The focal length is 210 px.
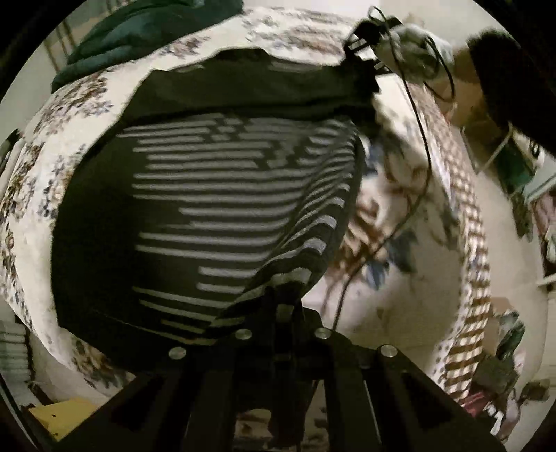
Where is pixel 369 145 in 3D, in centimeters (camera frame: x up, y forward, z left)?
(13.4, 28.3, -13.1)

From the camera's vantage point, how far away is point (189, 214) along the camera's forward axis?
23.7 centimetres

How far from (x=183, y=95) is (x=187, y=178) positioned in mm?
204

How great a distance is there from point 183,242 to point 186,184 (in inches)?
3.09

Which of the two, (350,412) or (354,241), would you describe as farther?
(354,241)

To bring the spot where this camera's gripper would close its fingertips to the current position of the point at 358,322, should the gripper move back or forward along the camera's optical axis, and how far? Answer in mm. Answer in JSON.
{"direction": "forward", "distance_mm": 75}

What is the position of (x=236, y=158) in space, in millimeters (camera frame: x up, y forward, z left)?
(102, 268, 61)

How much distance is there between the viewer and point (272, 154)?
274 mm

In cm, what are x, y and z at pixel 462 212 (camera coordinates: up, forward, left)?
(3.7, 26.1, -30.2)

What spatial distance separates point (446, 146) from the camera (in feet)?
1.035

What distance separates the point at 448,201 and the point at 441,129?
22.0 centimetres

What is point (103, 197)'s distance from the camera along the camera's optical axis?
22.8cm

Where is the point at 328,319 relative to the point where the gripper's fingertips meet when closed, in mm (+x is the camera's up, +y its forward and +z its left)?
(-54, 76, -48)

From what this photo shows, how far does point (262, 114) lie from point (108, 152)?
277 mm

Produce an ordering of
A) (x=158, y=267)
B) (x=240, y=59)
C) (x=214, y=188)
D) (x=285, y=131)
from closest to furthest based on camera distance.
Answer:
(x=158, y=267) → (x=214, y=188) → (x=285, y=131) → (x=240, y=59)

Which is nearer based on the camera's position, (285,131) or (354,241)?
(354,241)

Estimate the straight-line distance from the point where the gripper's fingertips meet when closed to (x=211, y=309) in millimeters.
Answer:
112

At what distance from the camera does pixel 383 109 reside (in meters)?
0.321

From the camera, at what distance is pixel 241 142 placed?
0.916ft

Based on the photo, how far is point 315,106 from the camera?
0.311m

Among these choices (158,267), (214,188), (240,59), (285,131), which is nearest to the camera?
(158,267)

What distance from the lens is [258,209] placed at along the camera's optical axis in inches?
9.54

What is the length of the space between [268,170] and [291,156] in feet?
0.127

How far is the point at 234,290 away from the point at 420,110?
513mm

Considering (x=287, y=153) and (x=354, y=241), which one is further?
(x=287, y=153)

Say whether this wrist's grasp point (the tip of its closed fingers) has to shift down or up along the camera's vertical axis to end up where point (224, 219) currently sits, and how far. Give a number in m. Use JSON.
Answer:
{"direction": "up", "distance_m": 0.052}

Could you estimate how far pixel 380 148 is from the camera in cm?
28.2
